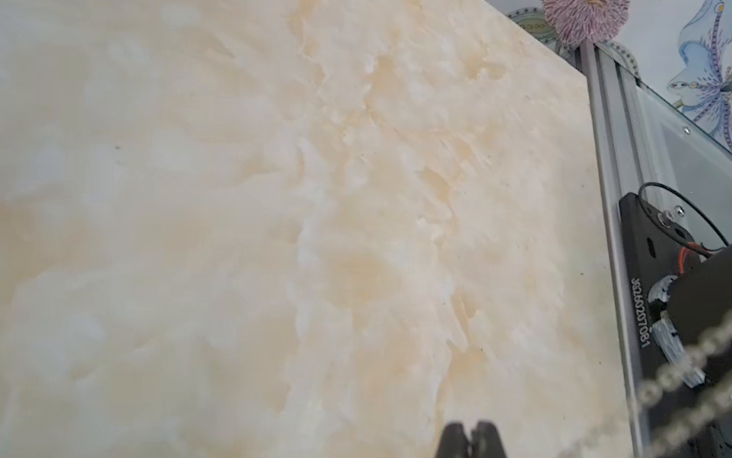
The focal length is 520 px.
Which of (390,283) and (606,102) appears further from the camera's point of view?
(606,102)

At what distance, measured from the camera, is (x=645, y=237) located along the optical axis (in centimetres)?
31.9

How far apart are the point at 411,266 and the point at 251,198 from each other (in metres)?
0.070

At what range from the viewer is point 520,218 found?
0.280 meters

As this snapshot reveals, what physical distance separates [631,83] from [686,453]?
14.02 inches

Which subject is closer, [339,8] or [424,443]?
[424,443]

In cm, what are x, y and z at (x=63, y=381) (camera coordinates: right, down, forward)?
(-7.5, 3.5, 15.8)

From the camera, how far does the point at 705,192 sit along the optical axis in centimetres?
42.3

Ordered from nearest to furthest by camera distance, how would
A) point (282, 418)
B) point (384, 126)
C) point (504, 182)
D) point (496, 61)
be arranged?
1. point (282, 418)
2. point (384, 126)
3. point (504, 182)
4. point (496, 61)

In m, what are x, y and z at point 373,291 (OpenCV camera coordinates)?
(0.005, 0.022, 0.214)

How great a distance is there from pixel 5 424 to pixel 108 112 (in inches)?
3.84

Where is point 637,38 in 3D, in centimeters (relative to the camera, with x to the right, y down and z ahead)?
(27.6, -18.2, 46.9)

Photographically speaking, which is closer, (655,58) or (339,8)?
(339,8)

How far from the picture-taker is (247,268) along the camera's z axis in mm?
196

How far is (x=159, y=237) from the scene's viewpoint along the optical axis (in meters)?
0.188

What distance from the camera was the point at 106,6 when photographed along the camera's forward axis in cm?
22.6

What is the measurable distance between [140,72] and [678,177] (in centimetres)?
40.8

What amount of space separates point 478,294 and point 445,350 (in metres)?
0.035

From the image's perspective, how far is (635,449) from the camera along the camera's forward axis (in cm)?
23.3

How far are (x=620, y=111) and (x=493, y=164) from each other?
21.4cm

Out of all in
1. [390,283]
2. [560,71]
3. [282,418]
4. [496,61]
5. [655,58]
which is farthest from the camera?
[655,58]

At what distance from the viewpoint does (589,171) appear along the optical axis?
0.345 m

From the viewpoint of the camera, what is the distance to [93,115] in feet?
0.655
